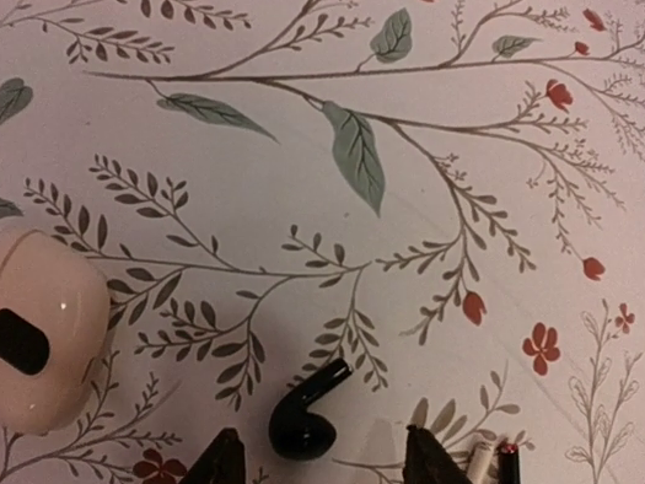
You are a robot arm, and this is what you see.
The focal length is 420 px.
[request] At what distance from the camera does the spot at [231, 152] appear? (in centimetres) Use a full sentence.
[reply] Measured from the camera, the spot at [231, 152] is 12.5 centimetres away.
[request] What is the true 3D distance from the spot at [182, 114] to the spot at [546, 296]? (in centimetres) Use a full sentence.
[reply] The spot at [546, 296] lies at a distance from the spot at [182, 114] of about 13.7 centimetres.
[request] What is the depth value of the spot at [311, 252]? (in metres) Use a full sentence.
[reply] Along the camera's viewing axis, the spot at [311, 252] is 0.122 metres out.
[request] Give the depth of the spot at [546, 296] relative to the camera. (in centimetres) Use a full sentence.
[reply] Along the camera's viewing axis, the spot at [546, 296] is 13.1 centimetres out.
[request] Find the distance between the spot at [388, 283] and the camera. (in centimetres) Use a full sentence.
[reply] From where the picture was taken, the spot at [388, 283] is about 12.4 centimetres away.
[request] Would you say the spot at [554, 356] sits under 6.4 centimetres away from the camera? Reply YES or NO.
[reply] NO
